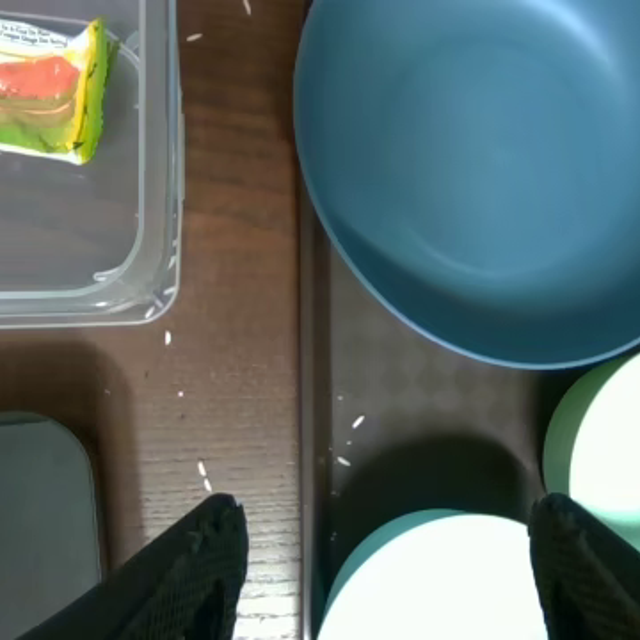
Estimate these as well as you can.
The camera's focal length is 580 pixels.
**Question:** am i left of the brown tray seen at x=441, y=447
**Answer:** Yes.

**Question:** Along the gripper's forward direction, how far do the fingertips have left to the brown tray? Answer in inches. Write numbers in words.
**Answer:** Six inches.

